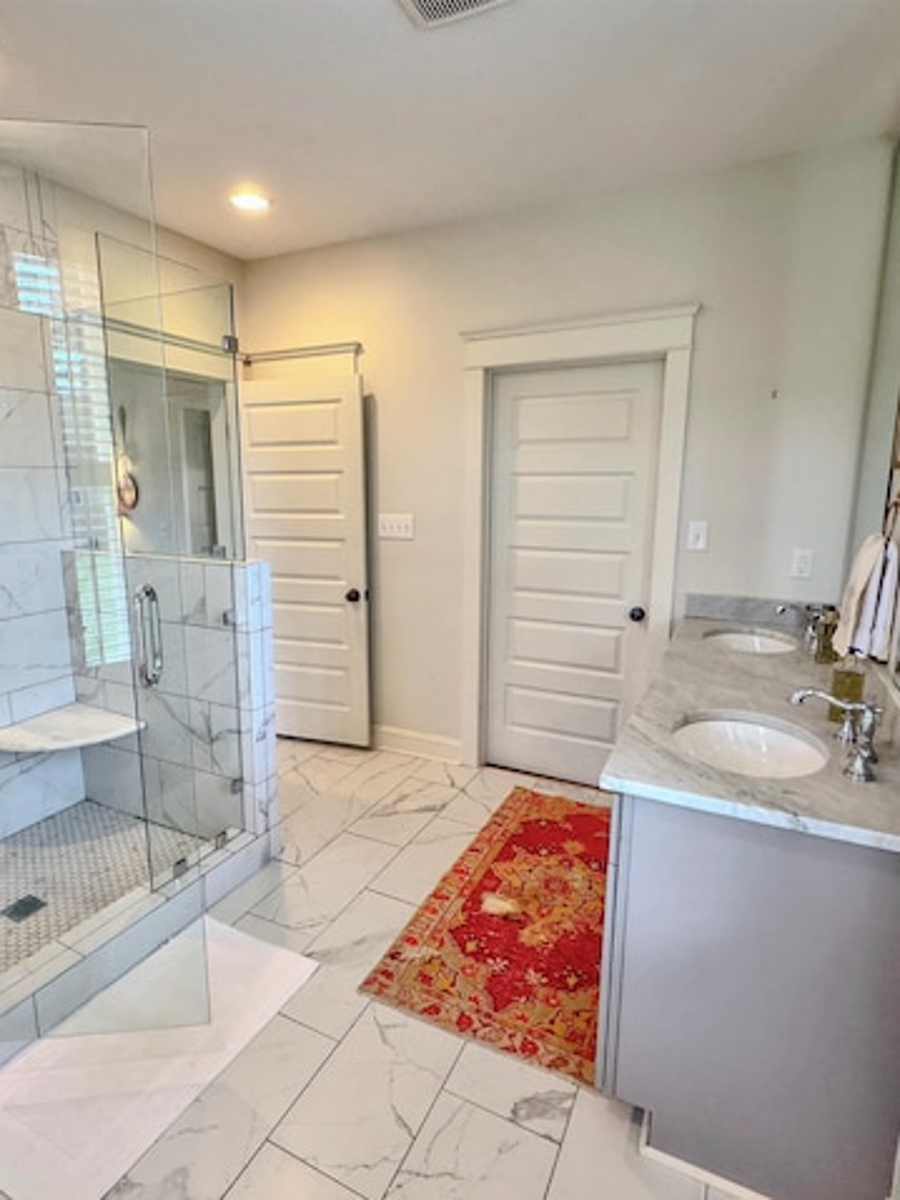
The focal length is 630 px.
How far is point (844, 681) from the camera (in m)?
1.719
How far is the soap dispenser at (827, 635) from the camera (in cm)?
219.3
